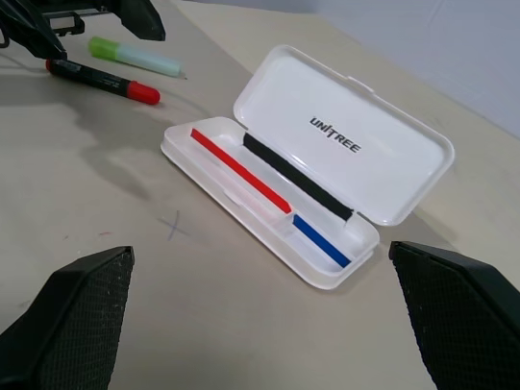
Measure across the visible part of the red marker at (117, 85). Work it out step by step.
Physical size: about 11.3 cm
Edge pixels: (46, 63), (158, 98)
Size in pixels = sqrt((158 - 46)^2 + (98 - 63)^2) = 117 px
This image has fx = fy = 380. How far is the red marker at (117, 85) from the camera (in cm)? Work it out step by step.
Distance from the camera = focal length * physical size / size in pixels = 380 * 11.3 / 117 = 36.7 cm
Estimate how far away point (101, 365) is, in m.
0.079
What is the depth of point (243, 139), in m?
0.362
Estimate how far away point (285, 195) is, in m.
0.328
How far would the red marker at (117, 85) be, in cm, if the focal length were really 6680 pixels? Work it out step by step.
Distance from the camera = focal length * physical size / size in pixels = 6680 * 11.3 / 117 = 645.2 cm
